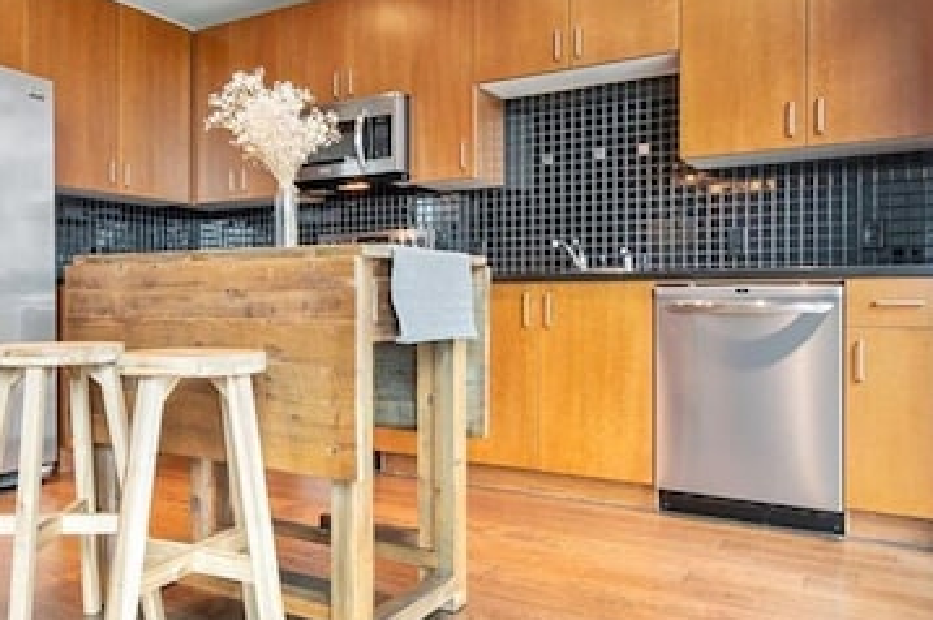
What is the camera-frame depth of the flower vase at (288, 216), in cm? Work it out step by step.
Opposite edges: (286, 185), (287, 248)
Real span across the line of sight ≈ 15.6 cm
Apparent span = sqrt((287 - 286)^2 + (248 - 185)^2) = 63 px
Focal length ≈ 790 px
Distance = focal length * real span / apparent span = 790 * 15.6 / 63 = 195.6 cm
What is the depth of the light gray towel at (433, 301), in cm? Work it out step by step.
Opposite edges: (432, 249), (432, 342)
Real span across the line of sight ≈ 21.6 cm
Apparent span = 342 - 249 = 93 px
Distance = focal length * real span / apparent span = 790 * 21.6 / 93 = 183.5 cm
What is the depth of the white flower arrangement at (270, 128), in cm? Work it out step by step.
Opposite edges: (234, 72), (329, 147)
Real span across the line of sight ≈ 29.6 cm
Apparent span = sqrt((329 - 234)^2 + (147 - 72)^2) = 121 px
Distance = focal length * real span / apparent span = 790 * 29.6 / 121 = 193.3 cm
